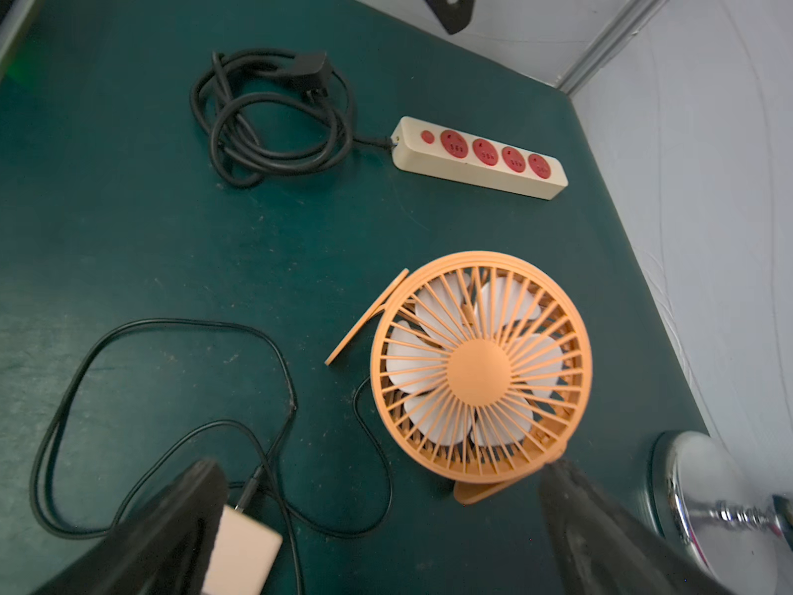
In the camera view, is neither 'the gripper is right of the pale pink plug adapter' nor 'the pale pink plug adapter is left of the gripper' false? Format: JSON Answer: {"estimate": "yes"}
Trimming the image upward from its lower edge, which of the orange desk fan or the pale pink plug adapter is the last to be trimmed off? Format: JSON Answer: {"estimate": "the orange desk fan"}
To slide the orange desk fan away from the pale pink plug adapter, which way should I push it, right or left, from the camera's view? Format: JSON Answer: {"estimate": "right"}
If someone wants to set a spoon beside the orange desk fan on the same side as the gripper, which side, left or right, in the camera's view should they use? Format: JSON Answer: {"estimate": "left"}
